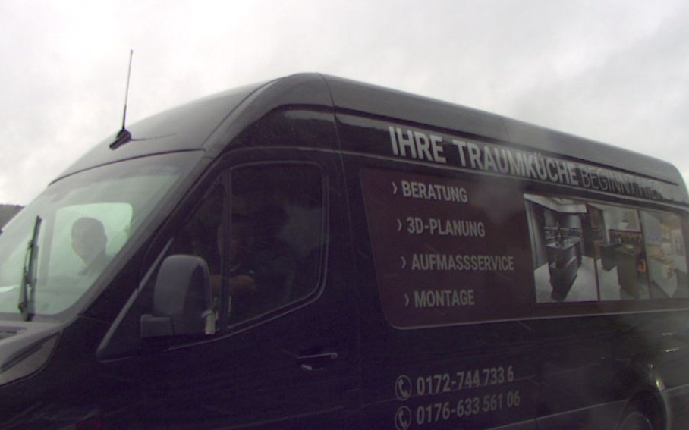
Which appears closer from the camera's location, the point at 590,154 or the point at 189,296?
the point at 189,296

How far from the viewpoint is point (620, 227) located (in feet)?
18.2

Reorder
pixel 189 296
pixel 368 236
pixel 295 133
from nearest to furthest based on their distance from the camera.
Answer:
pixel 295 133 < pixel 368 236 < pixel 189 296

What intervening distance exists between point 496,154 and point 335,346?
5.72 feet

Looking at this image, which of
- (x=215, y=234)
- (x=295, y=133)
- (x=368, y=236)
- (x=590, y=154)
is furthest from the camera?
(x=590, y=154)

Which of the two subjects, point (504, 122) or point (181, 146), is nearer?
point (181, 146)

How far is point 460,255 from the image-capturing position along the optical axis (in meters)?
4.16

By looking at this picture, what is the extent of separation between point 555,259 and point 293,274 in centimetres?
198

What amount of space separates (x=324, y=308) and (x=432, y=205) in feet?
3.03

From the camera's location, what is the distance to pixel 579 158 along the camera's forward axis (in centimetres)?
516

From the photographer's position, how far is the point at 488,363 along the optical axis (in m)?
4.15

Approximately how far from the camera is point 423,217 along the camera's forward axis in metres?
3.97

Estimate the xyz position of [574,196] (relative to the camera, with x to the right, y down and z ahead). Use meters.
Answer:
(1.50, -0.11, 5.19)

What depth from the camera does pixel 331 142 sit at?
3.55 m

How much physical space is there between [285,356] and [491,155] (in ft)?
6.22

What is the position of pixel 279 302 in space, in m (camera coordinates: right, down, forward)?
(-0.28, 0.37, 3.25)

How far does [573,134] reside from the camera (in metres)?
5.09

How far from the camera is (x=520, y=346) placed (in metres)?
4.40

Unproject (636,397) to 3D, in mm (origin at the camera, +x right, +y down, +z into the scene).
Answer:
(2282, 1391, 6097)

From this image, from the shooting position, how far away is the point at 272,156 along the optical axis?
3.40m

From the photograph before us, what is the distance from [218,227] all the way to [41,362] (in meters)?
2.20

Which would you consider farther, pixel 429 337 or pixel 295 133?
pixel 429 337

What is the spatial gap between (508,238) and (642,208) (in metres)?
1.92
